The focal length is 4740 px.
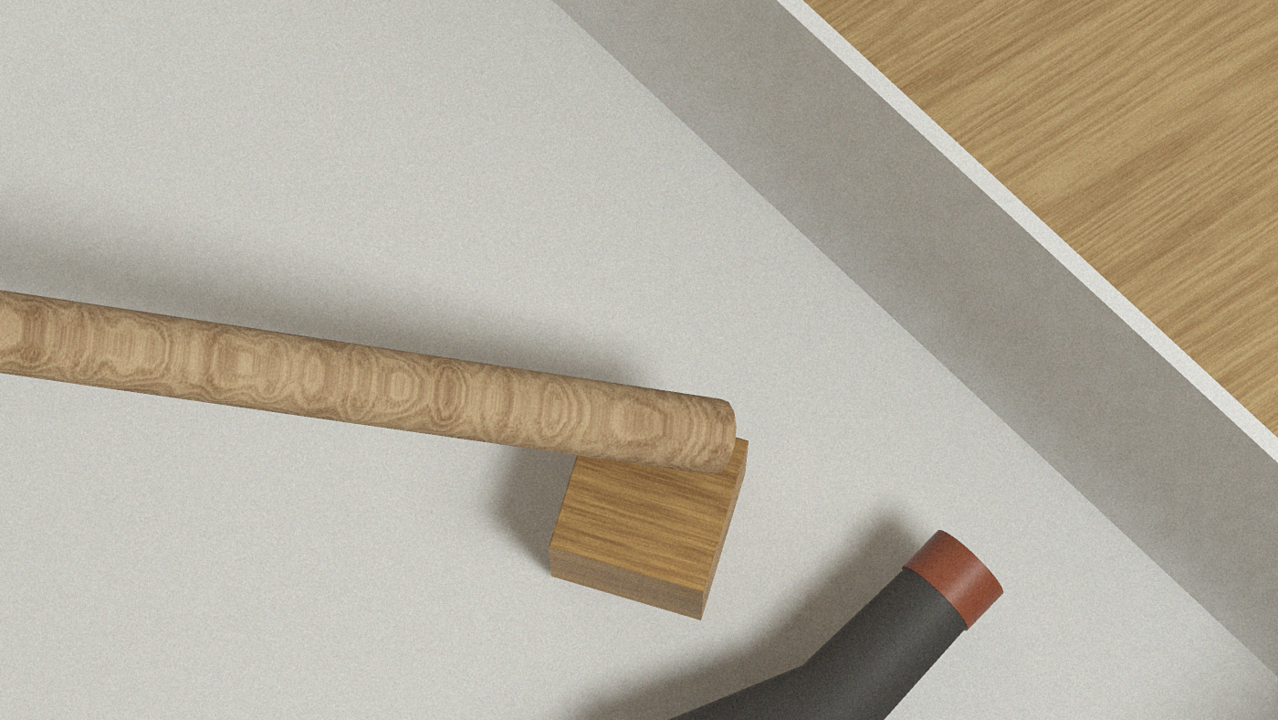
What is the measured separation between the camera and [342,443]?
1611mm

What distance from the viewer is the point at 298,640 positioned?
159.5 cm

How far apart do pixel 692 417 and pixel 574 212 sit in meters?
0.13

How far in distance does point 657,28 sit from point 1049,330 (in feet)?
0.59

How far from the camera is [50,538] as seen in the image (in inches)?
63.11

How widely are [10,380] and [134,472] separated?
0.176ft

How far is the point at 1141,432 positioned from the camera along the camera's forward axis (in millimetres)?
1482

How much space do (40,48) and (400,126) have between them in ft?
0.42

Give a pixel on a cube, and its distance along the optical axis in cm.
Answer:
(646, 530), 155.0 cm

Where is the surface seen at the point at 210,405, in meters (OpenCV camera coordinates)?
(-0.146, 0.015, 1.614)

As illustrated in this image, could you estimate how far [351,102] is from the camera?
5.375 feet

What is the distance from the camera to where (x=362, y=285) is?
5.326 ft

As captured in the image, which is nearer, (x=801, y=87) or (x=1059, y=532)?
(x=801, y=87)

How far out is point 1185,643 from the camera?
1.59 metres

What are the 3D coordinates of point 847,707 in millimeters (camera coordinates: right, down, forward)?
(68, 113, 1535)

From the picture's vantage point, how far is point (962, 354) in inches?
62.38

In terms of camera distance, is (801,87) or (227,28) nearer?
(801,87)
